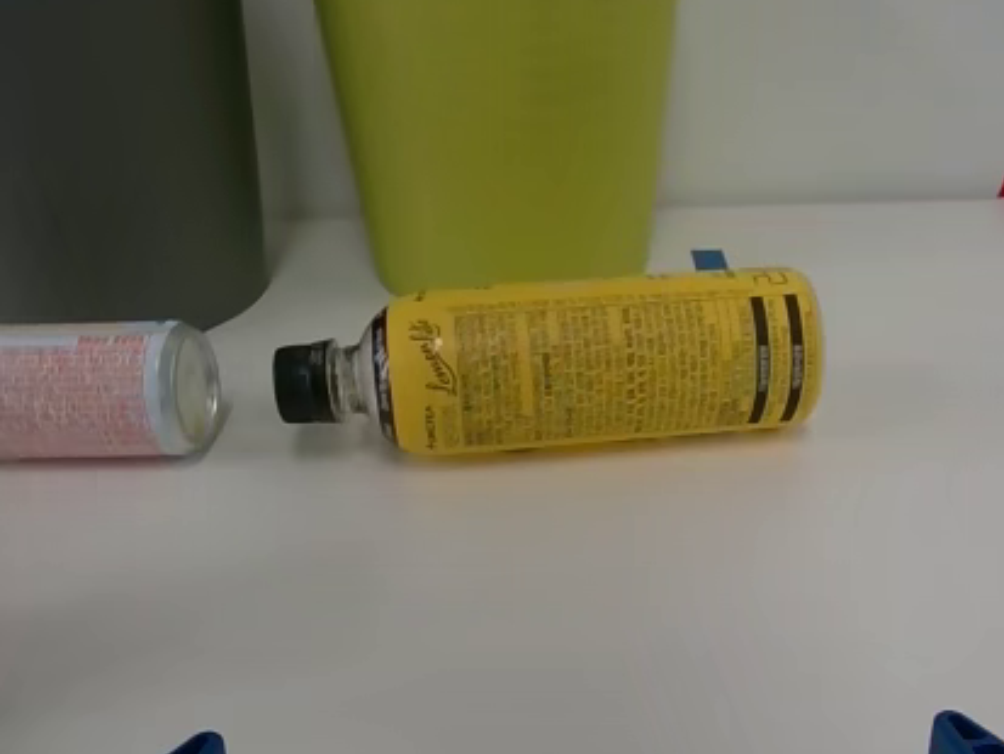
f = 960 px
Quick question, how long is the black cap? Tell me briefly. 2.8 cm or so.
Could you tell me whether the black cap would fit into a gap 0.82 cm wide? No.
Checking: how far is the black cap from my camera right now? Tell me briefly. About 35.6 cm.
